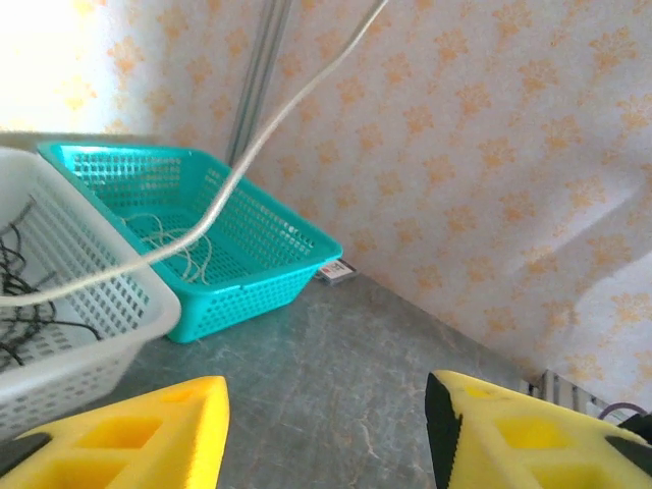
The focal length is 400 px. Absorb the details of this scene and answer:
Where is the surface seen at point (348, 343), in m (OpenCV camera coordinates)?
(0.038, 0.134, 0.545)

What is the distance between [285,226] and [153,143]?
0.310m

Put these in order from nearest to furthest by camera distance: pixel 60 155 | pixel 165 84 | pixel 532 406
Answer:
pixel 532 406 < pixel 60 155 < pixel 165 84

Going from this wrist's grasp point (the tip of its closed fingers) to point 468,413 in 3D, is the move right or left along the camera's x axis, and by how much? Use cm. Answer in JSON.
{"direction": "right", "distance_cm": 2.5}

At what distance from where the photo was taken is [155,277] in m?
0.353

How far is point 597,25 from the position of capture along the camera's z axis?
0.547m

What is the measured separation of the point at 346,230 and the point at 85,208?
49.4 cm

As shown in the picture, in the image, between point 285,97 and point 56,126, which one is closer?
point 56,126

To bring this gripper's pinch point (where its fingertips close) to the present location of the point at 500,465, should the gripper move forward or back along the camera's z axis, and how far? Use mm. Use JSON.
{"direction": "back", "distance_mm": 38}

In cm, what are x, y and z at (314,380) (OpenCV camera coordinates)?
(-0.8, 15.6, 46.3)

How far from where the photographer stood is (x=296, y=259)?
0.583 meters

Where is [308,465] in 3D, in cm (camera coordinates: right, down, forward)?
(-1.2, 20.2, 36.7)

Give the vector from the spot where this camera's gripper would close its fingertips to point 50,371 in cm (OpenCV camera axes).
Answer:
(-16.7, 4.2, 14.9)

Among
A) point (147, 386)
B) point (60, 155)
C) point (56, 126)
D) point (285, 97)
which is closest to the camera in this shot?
point (147, 386)

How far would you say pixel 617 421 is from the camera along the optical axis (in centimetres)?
60.3

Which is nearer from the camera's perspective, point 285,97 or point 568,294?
point 568,294

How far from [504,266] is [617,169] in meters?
0.212

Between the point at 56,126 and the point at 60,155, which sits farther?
the point at 56,126

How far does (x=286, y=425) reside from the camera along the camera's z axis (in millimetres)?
396

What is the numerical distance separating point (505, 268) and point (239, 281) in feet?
1.576

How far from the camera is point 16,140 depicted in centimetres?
52.6

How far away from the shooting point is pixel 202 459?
78mm

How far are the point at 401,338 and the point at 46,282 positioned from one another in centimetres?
46.2

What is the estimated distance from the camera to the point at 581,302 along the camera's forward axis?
0.626 meters

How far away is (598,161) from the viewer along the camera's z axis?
0.578m

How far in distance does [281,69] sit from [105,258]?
56.8cm

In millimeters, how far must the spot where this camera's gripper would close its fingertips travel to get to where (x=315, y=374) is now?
396
